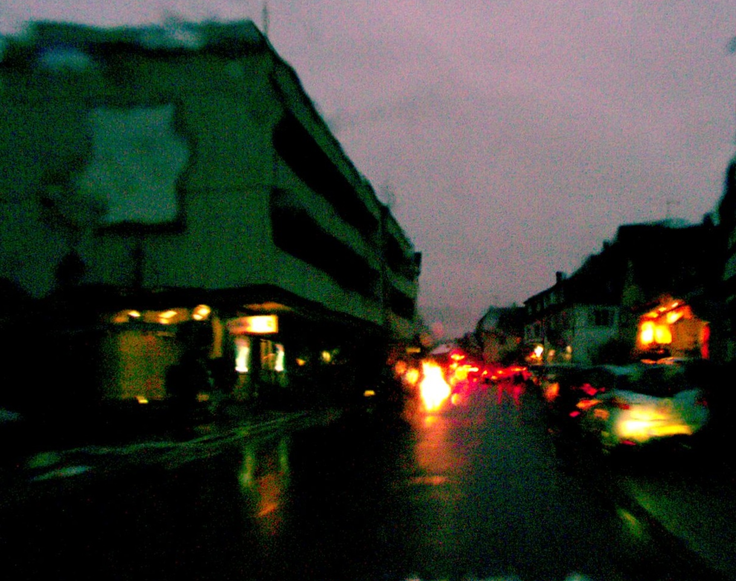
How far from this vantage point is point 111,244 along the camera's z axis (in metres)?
20.2

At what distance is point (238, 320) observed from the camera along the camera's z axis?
19.4m

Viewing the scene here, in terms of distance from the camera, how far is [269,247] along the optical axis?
753 inches

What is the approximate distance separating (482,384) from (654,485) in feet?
128

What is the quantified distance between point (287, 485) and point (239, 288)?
1212 centimetres

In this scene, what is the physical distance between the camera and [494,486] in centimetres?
706

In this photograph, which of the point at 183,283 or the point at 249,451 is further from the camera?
the point at 183,283

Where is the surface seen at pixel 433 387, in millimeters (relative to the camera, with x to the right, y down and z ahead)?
(7045, 10172, 61880)

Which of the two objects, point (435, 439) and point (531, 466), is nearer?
point (531, 466)

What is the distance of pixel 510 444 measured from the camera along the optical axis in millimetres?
10381

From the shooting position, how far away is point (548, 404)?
74.6 ft

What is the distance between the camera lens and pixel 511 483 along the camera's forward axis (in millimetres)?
7047

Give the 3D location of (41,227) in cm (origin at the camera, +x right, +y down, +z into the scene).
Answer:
(-999, -179, 2096)

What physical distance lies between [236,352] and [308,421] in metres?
4.51

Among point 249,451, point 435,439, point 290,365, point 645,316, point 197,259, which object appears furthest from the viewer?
point 645,316

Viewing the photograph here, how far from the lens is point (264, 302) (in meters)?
19.2

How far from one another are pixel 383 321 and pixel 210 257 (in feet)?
60.8

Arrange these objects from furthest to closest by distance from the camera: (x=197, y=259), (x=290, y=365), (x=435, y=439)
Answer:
(x=290, y=365)
(x=197, y=259)
(x=435, y=439)

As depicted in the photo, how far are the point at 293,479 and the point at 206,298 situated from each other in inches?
490

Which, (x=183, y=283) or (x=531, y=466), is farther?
(x=183, y=283)

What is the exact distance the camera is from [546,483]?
22.8 ft

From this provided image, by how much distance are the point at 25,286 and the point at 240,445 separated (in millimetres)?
11898

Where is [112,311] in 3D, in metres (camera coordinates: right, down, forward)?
(-7.79, 0.76, 20.11)
